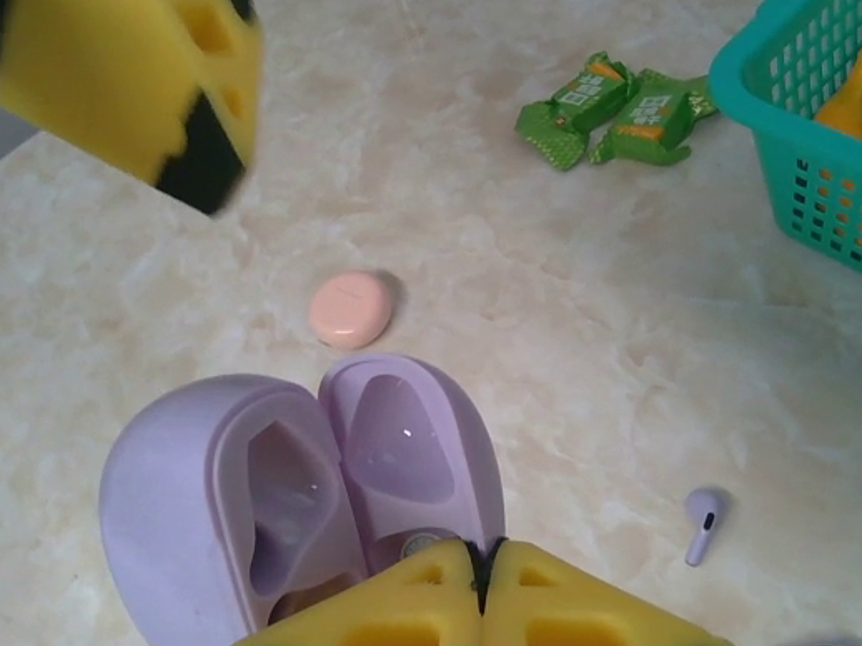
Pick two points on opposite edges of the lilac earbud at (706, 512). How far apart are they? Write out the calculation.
Physical size: about 2.6 cm
Endpoints: (706, 488), (706, 550)
Apparent size = 550 - 488 = 62 px
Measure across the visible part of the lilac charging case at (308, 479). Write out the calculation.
Physical size: about 5.1 cm
Endpoints: (111, 571), (472, 403)
Apparent size = sqrt((472 - 111)^2 + (571 - 403)^2) = 398 px
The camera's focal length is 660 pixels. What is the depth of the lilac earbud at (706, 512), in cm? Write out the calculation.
Depth = focal length * physical size / apparent size = 660 * 2.6 / 62 = 27.7 cm
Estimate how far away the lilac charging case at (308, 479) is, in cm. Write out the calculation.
Depth = focal length * physical size / apparent size = 660 * 5.1 / 398 = 8.5 cm
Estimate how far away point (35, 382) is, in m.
0.423
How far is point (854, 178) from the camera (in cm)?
26.9
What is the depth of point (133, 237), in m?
0.479
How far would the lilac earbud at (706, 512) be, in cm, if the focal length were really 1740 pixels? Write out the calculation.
Depth = focal length * physical size / apparent size = 1740 * 2.6 / 62 = 73.0 cm
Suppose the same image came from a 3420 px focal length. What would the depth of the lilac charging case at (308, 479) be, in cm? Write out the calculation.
Depth = focal length * physical size / apparent size = 3420 * 5.1 / 398 = 43.8 cm
